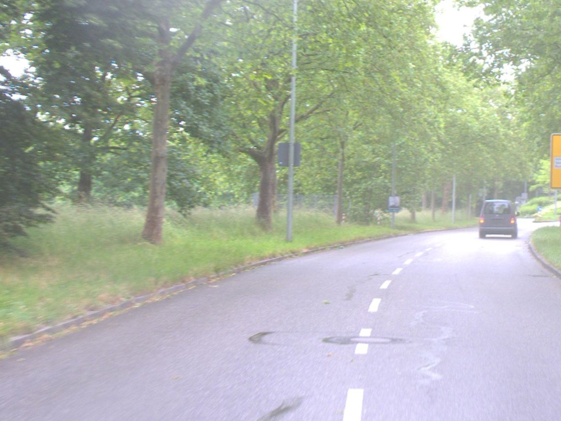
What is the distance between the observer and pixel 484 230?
227 feet

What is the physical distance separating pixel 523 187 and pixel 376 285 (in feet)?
146

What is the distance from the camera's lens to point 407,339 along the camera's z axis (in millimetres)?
16580

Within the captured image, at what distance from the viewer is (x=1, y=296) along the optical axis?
17393mm

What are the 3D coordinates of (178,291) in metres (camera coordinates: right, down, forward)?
(-1.62, 1.26, 24.00)

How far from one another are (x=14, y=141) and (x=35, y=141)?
0.39 metres

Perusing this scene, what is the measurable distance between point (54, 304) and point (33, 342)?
6.39 ft

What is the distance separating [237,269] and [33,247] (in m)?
5.18

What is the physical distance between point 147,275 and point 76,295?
173 inches

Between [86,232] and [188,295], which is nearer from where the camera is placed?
[188,295]

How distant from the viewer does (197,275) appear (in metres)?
27.1

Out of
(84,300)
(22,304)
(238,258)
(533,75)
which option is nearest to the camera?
(22,304)

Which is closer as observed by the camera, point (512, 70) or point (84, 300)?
point (84, 300)

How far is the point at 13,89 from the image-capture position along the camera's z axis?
90.1 feet

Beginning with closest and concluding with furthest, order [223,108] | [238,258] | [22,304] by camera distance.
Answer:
[22,304]
[238,258]
[223,108]

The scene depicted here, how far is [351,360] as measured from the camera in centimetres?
1392

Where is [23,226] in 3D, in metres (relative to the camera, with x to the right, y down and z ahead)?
(-4.65, 0.29, 27.61)

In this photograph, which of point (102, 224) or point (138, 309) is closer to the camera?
point (138, 309)

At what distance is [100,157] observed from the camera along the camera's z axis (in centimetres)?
4650

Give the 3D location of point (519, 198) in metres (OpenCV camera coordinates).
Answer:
(10.92, -0.57, 69.12)

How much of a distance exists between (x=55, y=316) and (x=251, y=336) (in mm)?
2550

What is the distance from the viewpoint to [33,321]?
53.3 feet

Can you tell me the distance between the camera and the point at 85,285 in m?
20.5
